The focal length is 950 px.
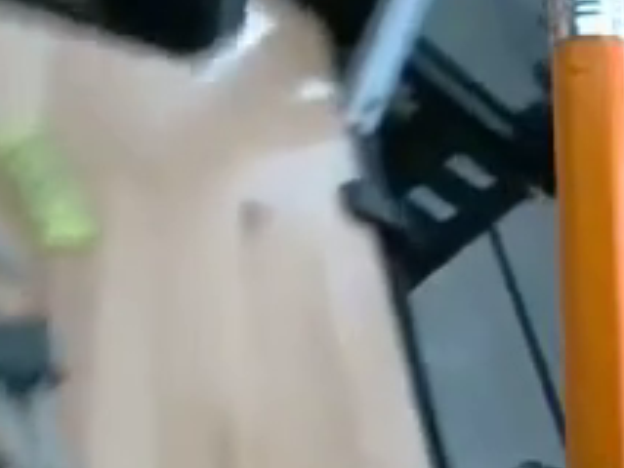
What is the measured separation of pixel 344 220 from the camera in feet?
1.676

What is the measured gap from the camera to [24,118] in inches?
15.14

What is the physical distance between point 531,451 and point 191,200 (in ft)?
6.734

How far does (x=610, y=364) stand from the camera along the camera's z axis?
0.088m

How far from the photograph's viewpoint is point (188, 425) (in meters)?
0.330

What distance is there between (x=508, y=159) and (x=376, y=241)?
28.6 cm

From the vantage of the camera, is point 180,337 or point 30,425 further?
point 180,337

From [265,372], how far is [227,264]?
5.5 centimetres

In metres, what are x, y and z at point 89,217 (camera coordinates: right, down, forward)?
(-0.079, -0.005, 0.371)

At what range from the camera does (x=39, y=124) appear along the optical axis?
0.390 metres

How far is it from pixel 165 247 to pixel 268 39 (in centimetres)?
24.4

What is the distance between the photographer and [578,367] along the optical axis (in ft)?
0.293

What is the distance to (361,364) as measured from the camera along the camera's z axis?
0.429 m

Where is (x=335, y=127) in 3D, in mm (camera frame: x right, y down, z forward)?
(16, -62, 580)

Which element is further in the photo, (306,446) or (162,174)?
(162,174)

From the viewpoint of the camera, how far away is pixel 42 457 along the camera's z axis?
28.0 centimetres

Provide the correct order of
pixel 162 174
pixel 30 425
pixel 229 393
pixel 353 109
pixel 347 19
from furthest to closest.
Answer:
pixel 347 19 > pixel 353 109 > pixel 162 174 > pixel 229 393 > pixel 30 425

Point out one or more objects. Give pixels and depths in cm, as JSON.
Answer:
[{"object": "orange pencil", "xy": [593, 241], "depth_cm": 8.9}]
